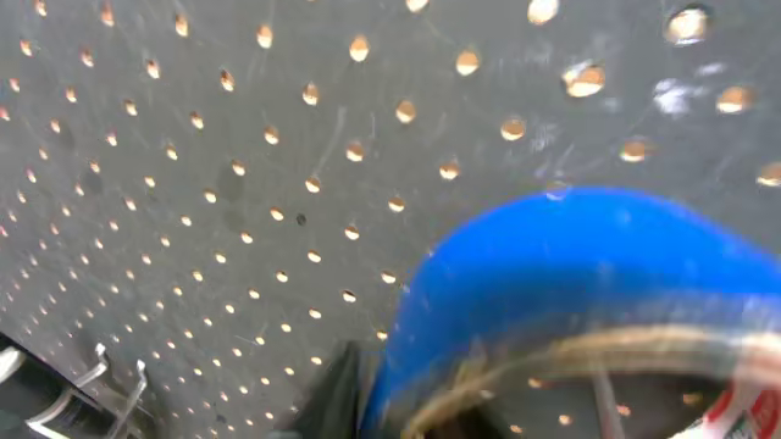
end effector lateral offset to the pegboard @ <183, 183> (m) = 0.076 left
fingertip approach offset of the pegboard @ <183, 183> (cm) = 6.0
